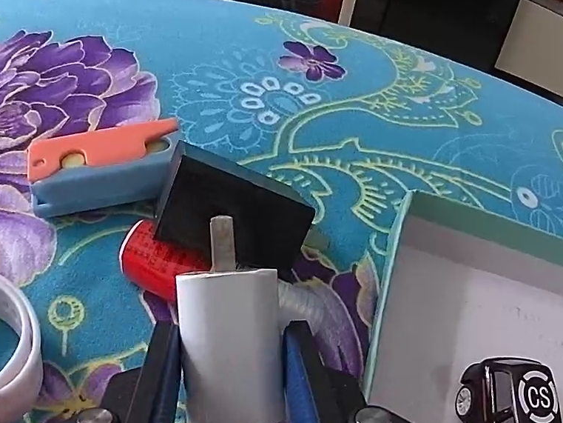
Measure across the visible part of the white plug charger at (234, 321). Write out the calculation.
True span ≈ 2.7 cm
Edges: (178, 327), (280, 317)
Span in the image = √((280 − 178)² + (327 − 317)²) = 102 px
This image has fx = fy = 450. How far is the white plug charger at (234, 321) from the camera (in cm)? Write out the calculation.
Depth = focal length × true span / span in the image = 450 × 2.7 / 102 = 11.9 cm
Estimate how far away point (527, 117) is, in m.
0.269
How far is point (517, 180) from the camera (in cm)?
22.5
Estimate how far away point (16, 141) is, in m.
0.217
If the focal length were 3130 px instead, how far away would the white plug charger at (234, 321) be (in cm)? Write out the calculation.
Depth = focal length × true span / span in the image = 3130 × 2.7 / 102 = 82.9 cm
